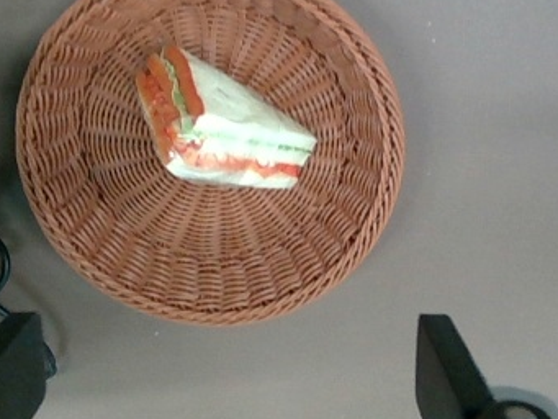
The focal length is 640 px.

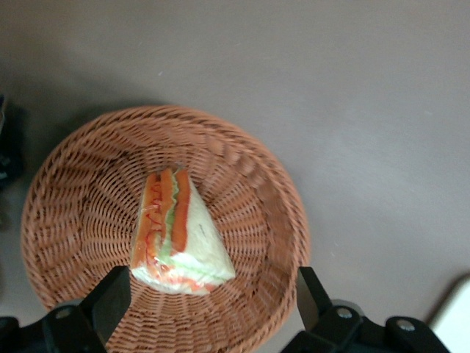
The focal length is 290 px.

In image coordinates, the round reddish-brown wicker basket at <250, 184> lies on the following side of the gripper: right.
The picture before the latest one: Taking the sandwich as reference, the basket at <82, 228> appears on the left side in the photo.
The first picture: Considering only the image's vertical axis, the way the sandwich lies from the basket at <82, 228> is up.
